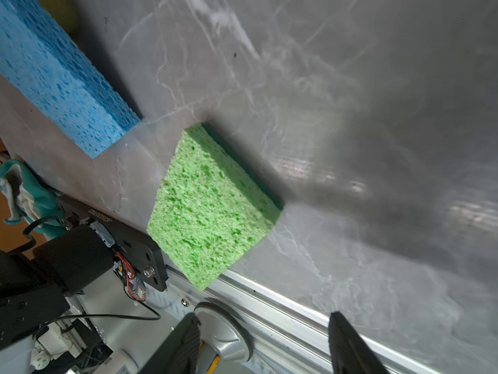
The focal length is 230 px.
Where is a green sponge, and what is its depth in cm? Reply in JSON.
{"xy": [214, 216], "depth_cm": 14.1}
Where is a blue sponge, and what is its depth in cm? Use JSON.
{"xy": [12, 31], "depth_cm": 12.7}
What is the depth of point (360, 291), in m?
0.134
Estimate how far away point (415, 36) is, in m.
0.078
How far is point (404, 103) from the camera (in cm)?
8.7
